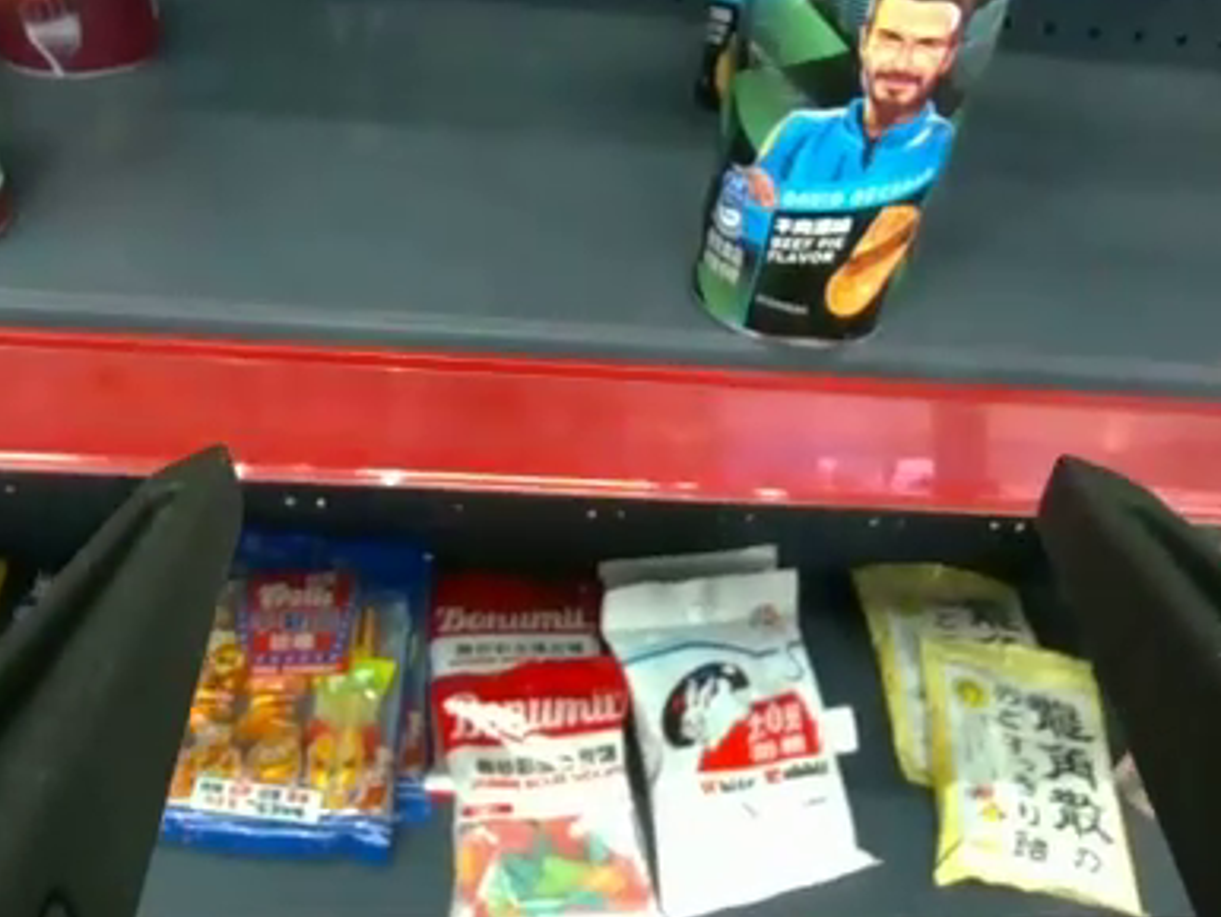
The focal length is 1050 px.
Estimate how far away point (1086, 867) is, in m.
0.652
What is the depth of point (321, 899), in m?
0.589
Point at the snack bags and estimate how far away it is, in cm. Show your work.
Position in the image: (509, 756)
Opposite edges: (458, 805), (632, 792)
Apparent span = sqrt((632 - 458)**2 + (805 - 792)**2) = 174 px
Real span ~ 10.4 cm
Depth = focal length * real span / apparent span = 1050 * 10.4 / 174 = 62.8 cm
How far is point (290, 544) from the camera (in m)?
0.724
